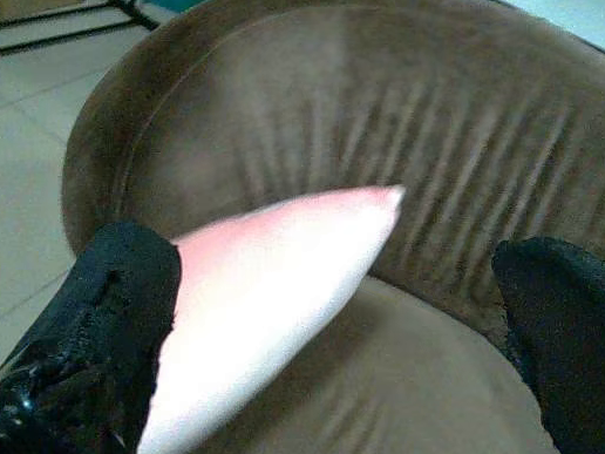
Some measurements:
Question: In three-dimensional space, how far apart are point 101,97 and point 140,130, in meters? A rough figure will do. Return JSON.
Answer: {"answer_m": 0.06}

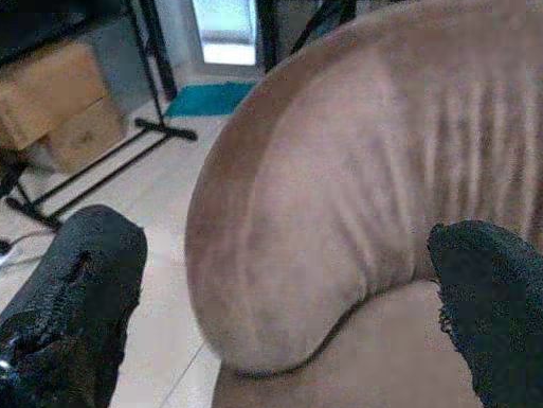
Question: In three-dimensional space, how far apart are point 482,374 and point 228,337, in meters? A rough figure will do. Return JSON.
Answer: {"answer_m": 0.42}

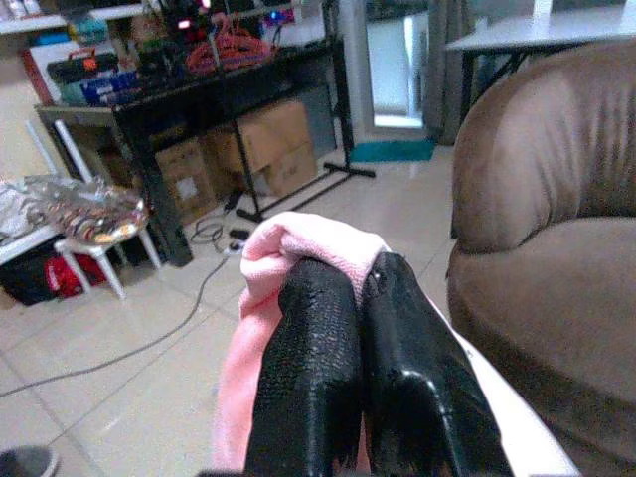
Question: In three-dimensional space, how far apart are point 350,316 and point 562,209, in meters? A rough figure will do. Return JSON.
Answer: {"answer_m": 1.02}

